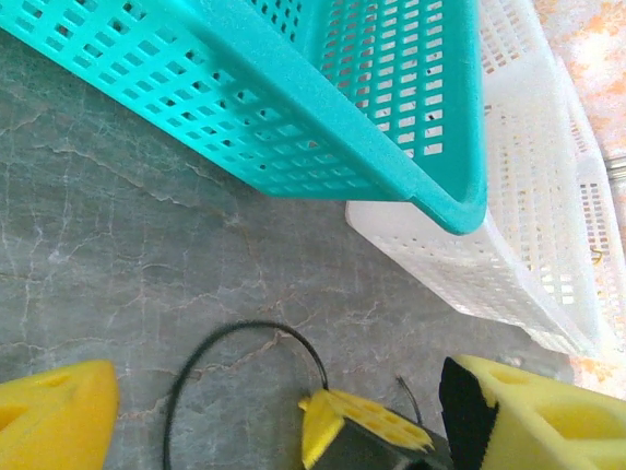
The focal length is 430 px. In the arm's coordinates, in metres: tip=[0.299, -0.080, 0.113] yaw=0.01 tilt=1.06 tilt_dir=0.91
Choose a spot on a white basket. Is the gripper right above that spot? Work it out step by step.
White basket: pixel (521, 272)
Spot straight below the gripper: (76, 368)
Offset right in the image ≈ 0.189 m
Offset up in the image ≈ 0.047 m
Image right, in the arm's axes = (cos(yaw), sin(yaw)) = (cos(0.01), sin(0.01)) = (1.000, 0.010)
Image up, in the arm's axes = (-sin(yaw), cos(yaw)) = (-0.010, 1.000)
Move = offset right × image right + offset up × image up = 0.189 × (1.000, 0.010) + 0.047 × (-0.010, 1.000) = (0.189, 0.049) m
New position = tip + move = (0.299, -0.080) + (0.189, 0.049) = (0.488, -0.031) m
Distance to move = √(0.189² + 0.049²) = 0.195 m
Lined up (within 0.02 m)? 0.195 ≥ 0.02, so no
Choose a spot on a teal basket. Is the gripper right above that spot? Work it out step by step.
Teal basket: pixel (160, 43)
Spot straight below the gripper: (76, 368)
Offset right in the image ≈ -0.017 m (measured in the arm's xy plane; from this camera angle, the point appears right of the landing spot)
Offset up in the image ≈ 0.096 m
Image right, in the arm's axes = (cos(yaw), sin(yaw)) = (cos(0.01), sin(0.01)) = (1.000, 0.010)
Image up, in the arm's axes = (-sin(yaw), cos(yaw)) = (-0.010, 1.000)
Move = offset right × image right + offset up × image up = -0.017 × (1.000, 0.010) + 0.096 × (-0.010, 1.000) = (-0.018, 0.096) m
New position = tip + move = (0.299, -0.080) + (-0.018, 0.096) = (0.281, 0.016) m
Distance to move = √((-0.018)² + 0.096²) = 0.098 m
Lined up (within 0.02 m)? 0.098 ≥ 0.02, so no
